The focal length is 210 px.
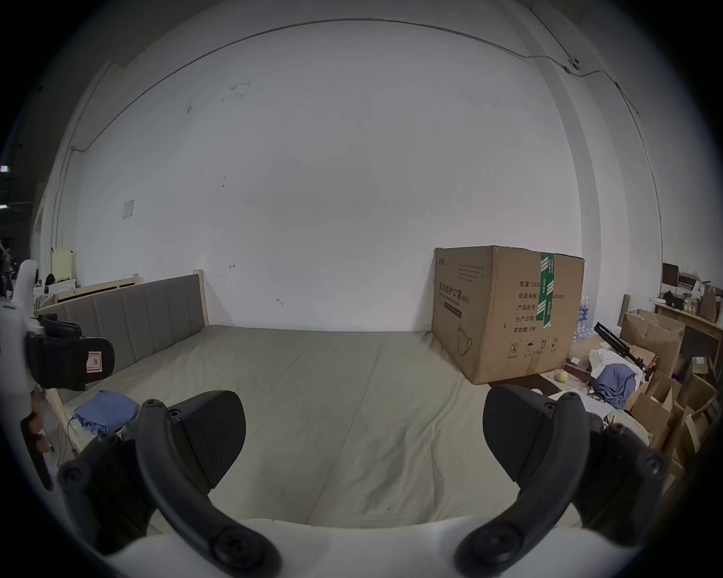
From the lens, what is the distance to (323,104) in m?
1.036

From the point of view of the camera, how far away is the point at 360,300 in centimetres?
123.8

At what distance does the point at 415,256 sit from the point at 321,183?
2.256 feet

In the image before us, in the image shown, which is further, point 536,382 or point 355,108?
point 355,108

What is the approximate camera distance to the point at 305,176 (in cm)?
112.4

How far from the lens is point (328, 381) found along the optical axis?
0.715m

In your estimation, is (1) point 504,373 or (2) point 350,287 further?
(2) point 350,287

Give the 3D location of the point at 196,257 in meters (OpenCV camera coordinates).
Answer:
(-1.149, -0.225, 1.200)

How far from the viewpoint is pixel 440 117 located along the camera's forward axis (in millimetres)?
1031

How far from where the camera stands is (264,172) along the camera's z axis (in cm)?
111.9

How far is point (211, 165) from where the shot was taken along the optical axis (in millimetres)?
1098

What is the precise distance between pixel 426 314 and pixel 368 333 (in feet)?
1.207

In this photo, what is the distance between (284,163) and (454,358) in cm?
141.2

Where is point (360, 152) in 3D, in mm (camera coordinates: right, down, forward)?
(-6, -806, 1096)

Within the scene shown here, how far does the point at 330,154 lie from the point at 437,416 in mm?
1358

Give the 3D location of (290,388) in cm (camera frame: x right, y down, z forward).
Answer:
(-24.0, 33.7, 65.0)

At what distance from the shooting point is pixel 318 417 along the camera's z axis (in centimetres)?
52.1

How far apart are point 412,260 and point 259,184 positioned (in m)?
1.047

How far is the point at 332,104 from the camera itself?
3.401 feet

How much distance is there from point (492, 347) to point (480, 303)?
0.162m
